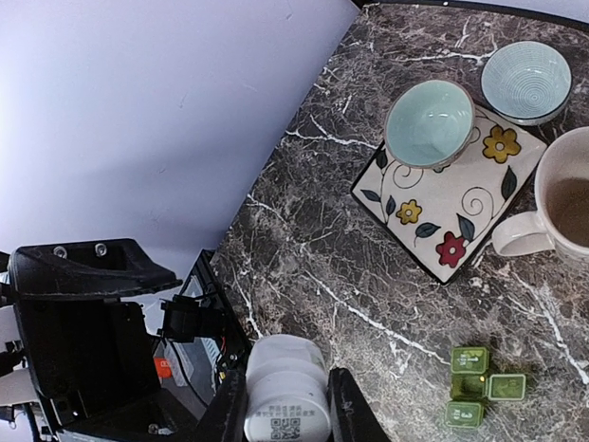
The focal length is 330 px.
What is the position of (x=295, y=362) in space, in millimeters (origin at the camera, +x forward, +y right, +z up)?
(96, 0, -45)

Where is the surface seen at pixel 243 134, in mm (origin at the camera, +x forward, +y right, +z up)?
(683, -111, 188)

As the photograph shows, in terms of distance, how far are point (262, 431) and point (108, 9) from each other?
25.36 inches

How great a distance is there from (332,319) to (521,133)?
0.35 m

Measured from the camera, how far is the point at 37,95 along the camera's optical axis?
1.425 ft

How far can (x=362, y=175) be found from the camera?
46.8 cm

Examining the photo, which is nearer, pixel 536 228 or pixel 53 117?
pixel 536 228

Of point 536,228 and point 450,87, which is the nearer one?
point 536,228

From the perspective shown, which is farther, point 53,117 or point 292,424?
point 53,117

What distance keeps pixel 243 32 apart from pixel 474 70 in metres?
0.44

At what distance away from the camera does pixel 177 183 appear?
2.181 feet

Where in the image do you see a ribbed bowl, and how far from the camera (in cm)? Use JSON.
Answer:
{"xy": [525, 81], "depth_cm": 29.7}

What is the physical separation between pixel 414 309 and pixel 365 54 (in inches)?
18.35

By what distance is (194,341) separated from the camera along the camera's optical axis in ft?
2.28

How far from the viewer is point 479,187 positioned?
13.41 inches

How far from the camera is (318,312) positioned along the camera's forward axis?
1.570 ft

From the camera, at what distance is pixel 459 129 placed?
13.54 inches

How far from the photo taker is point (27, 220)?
52.3 cm
